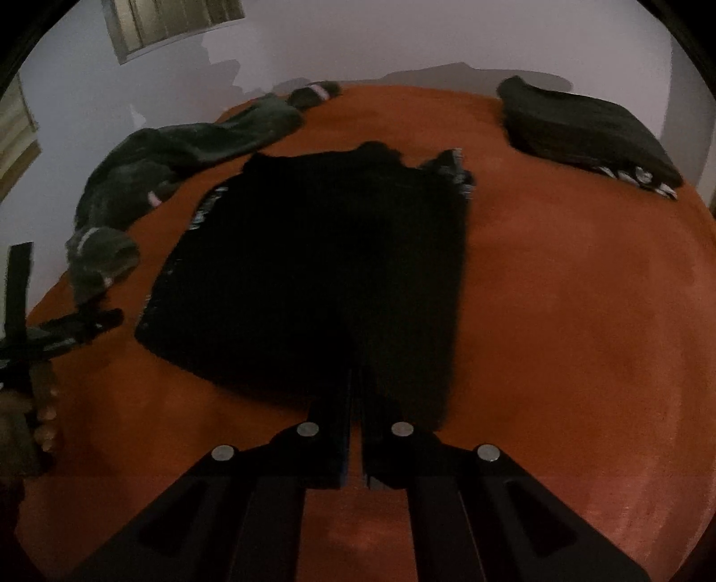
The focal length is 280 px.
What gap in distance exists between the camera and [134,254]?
334mm

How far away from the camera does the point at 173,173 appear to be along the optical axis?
1.461ft

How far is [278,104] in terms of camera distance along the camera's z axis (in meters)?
0.492

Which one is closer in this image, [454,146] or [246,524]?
[246,524]

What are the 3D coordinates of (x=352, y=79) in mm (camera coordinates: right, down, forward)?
(-20, -769, 734)

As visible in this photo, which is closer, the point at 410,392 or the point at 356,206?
the point at 410,392

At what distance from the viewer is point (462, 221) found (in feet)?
0.696

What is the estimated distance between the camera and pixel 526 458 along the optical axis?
12.4 cm

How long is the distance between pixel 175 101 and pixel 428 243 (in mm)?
1069

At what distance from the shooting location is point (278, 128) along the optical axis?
0.475m

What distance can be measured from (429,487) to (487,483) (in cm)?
1.6

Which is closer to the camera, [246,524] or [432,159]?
[246,524]

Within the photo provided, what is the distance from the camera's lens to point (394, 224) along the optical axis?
203 mm

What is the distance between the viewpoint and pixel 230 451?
66 millimetres

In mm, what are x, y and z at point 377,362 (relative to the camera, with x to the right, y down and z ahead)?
(11, 35, 156)

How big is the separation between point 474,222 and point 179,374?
309 millimetres

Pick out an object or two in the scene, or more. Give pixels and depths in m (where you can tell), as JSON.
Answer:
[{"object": "black garment", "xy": [322, 269], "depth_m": 0.192}, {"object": "orange bed sheet", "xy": [582, 336]}, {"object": "grey-green garment", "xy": [134, 179], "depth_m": 0.391}]

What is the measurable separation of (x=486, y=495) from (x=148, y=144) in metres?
0.700
